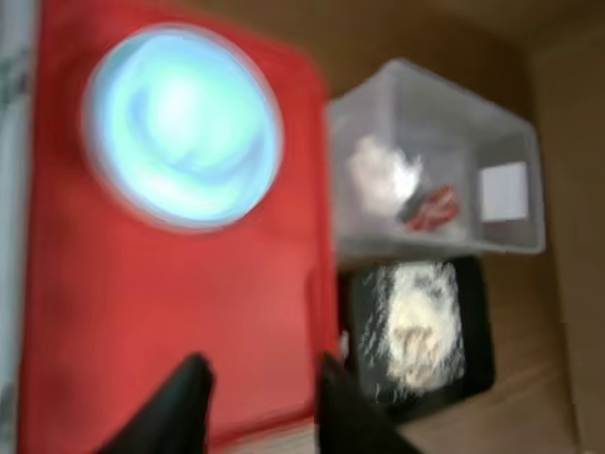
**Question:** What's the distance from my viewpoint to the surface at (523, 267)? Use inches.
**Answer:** 29.6 inches.

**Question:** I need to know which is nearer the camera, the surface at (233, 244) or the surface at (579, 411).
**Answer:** The surface at (233, 244).

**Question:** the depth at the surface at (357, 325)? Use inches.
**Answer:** 18.9 inches.

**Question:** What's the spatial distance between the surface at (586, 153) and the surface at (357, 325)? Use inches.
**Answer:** 24.2 inches.

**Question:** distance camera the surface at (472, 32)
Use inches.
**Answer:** 29.2 inches.

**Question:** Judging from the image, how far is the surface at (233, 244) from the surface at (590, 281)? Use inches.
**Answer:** 28.2 inches.

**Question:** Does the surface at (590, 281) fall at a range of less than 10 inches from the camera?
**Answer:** No.

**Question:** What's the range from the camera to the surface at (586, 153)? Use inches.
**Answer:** 31.5 inches.

